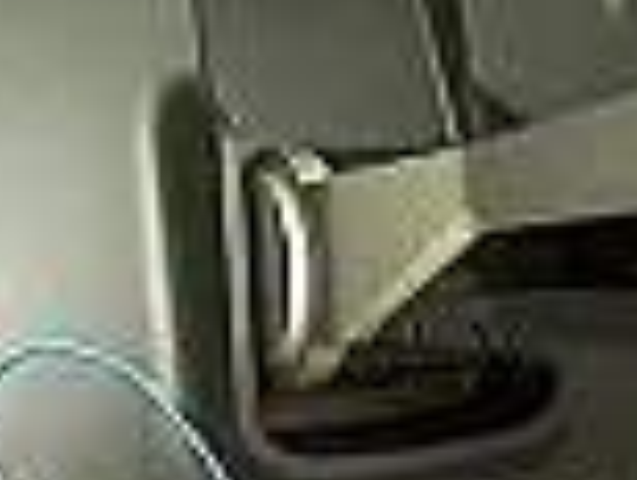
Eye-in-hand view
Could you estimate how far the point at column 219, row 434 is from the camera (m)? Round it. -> Approx. 0.38 metres
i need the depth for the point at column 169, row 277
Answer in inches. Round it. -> Approx. 15 inches
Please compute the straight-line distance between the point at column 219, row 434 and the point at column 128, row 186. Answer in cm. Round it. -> Approx. 14 centimetres
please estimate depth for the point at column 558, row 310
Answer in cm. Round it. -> Approx. 26 centimetres
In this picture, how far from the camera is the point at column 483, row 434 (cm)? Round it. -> Approx. 44 centimetres
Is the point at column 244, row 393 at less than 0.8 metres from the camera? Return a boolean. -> True
